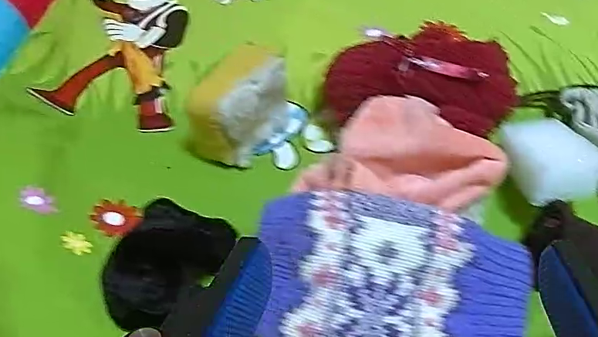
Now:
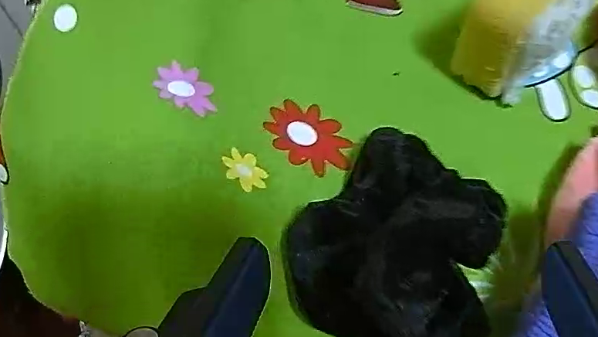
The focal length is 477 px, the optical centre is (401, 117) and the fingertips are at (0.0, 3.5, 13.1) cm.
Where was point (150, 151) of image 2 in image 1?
[20, 241]
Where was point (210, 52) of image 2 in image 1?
[52, 177]
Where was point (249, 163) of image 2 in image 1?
[79, 239]
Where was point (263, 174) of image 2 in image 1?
[89, 244]
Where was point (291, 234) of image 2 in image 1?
[104, 274]
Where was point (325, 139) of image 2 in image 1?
[128, 219]
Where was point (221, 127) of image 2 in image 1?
[61, 220]
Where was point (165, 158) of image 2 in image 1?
[30, 243]
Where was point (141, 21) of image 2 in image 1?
[9, 165]
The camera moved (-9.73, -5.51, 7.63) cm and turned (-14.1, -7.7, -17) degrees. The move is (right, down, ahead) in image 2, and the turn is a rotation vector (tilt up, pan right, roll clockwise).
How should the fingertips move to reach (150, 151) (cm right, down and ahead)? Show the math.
Match in image 1: (20, 241)
Lens distortion: noticeable, but triangulation still works here
With the camera's turn undone = (20, 241) rotated by (14.1, 7.7, 17) degrees = (115, 21)
Parallax in y = 21 - 151 = -130 px
Pixels from centre = 21 - 117 = -96 px
Depth = (focal length * move down - pixels from centre * move ahead) / parallax = (477 * (-5.51) - (-96) * 7.63) / (-130) = (-2628.27 - (-732.48)) / (-130) = -1895.79 / (-130) = 14.6 cm
Right of the camera: about -8.6 cm
Down from the camera: about 1.2 cm
Offset = (right, down, depth) - fingertips = (-8.6, 1.2, 14.6) - (0.0, 3.5, 13.1) = (-8.6, -2.3, 1.5) cm
Between the fingers? no
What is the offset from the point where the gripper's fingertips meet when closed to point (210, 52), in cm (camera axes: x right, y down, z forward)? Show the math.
Match in image 1: (52, 177)
Lens distortion: too large to triangulate
Depth by eye: about 17.1 cm
Right of the camera: about -7.3 cm
Down from the camera: about -2.5 cm
Offset = (right, down, depth) - fingertips = (-7.3, -2.5, 17.1) - (0.0, 3.5, 13.1) = (-7.3, -6.0, 4.0) cm
Between the fingers? no
